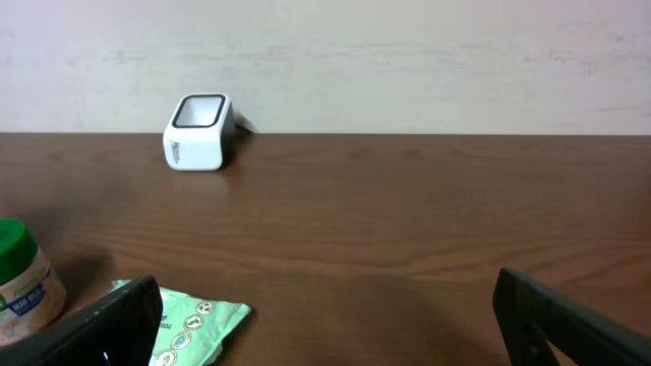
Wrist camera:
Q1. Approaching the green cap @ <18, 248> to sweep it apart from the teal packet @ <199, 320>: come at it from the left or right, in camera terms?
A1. Right.

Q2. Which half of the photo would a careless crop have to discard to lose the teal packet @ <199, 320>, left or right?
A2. Left.

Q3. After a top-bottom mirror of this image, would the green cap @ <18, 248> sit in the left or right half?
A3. Left.

